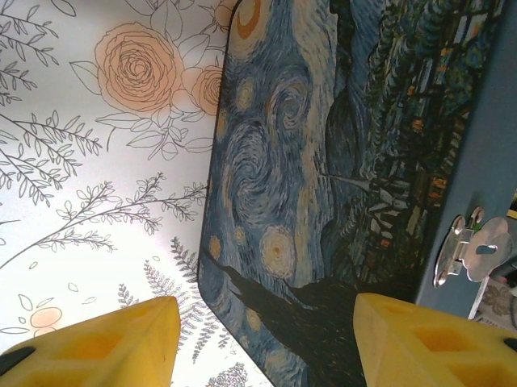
[request] How far does the small shiny metal hasp at (472, 250) sit from the gripper fingertips?
A) 157 millimetres
B) 72 millimetres
C) 15 millimetres
D) 33 millimetres
[reply] B
